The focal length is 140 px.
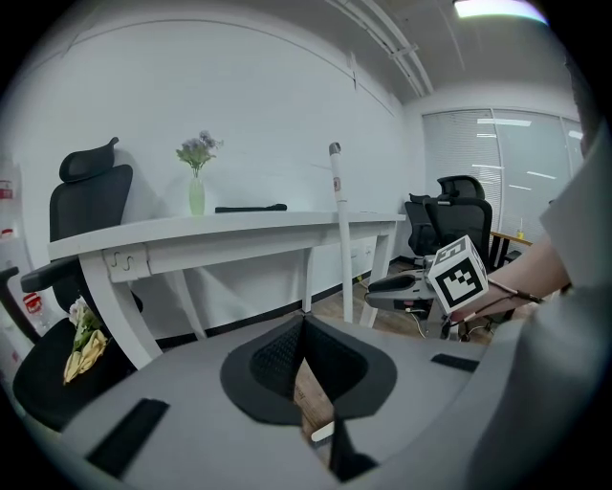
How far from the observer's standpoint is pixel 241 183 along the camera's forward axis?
0.68 metres

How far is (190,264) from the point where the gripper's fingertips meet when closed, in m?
0.18

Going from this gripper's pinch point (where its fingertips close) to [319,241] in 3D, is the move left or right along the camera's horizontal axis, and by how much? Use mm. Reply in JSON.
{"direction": "right", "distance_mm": 30}

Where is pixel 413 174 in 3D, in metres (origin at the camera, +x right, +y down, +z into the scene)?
(1.597, -1.030, 1.635)

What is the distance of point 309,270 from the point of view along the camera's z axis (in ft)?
3.09

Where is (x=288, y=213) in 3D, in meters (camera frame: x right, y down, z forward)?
(-0.020, -0.050, 0.216)

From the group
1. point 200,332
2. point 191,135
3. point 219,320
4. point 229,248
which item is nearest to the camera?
point 229,248

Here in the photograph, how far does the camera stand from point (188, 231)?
0.489ft

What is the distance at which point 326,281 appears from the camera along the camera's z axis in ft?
3.87

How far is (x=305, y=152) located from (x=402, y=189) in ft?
5.14

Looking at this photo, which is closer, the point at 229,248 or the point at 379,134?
the point at 229,248

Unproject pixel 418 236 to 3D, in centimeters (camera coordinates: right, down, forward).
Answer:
(127.7, -10.9, 133.1)

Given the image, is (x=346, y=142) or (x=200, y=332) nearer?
(x=200, y=332)

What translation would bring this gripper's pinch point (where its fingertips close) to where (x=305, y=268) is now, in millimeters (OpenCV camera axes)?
(19, 90, 840)

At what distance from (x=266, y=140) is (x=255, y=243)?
0.75m

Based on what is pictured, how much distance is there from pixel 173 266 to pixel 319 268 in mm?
1000

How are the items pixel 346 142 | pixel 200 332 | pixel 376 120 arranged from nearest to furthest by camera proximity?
1. pixel 200 332
2. pixel 346 142
3. pixel 376 120

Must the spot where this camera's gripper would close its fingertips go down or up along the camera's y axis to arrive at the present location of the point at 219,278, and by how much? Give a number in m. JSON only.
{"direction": "down", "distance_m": 0.117}

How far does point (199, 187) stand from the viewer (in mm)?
406

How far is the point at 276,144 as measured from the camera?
72.3cm

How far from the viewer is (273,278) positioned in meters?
0.89

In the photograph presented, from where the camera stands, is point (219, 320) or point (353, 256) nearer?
point (219, 320)

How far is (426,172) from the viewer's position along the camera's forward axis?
1.50 m

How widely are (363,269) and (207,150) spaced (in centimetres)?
160.0

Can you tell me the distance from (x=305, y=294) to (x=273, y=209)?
61.6 cm

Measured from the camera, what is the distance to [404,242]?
2002mm

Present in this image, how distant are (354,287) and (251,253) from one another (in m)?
1.37
